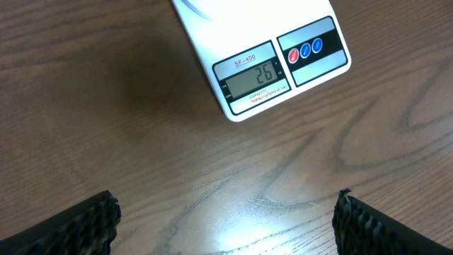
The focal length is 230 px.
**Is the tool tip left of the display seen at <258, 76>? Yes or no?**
Yes

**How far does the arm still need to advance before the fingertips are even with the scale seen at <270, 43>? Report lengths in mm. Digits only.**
176

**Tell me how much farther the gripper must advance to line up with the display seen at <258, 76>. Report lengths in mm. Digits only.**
160

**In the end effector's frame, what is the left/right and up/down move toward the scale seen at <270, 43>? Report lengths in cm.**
right 4.3 and up 4.6

